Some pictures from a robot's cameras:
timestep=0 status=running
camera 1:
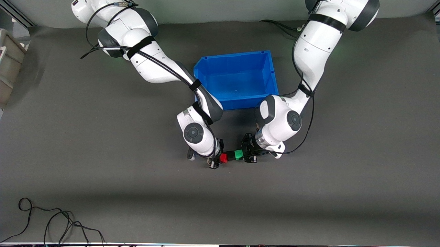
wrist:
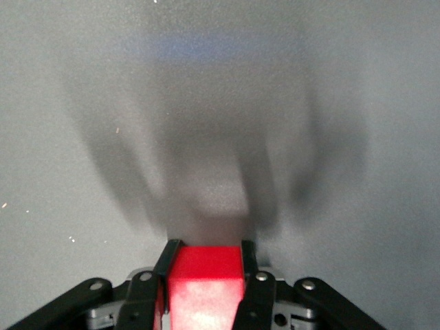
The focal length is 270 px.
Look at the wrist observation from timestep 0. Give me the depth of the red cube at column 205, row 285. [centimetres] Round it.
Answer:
about 12 centimeters
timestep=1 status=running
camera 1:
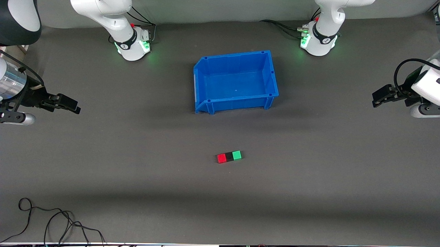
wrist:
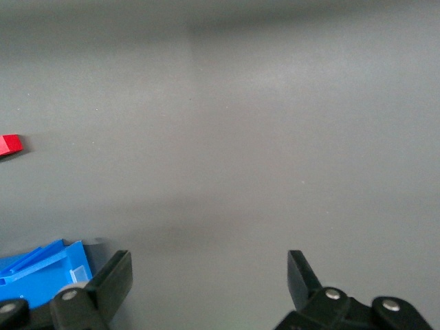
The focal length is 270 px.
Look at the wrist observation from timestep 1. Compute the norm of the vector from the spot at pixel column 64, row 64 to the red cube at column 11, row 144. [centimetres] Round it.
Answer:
about 20 centimeters
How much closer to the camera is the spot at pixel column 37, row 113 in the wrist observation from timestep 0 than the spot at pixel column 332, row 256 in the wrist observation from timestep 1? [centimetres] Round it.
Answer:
46 centimeters
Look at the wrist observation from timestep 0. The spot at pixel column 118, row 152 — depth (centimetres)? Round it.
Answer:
about 14 centimeters
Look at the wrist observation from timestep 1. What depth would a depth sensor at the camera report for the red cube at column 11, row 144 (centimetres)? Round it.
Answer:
about 55 centimeters
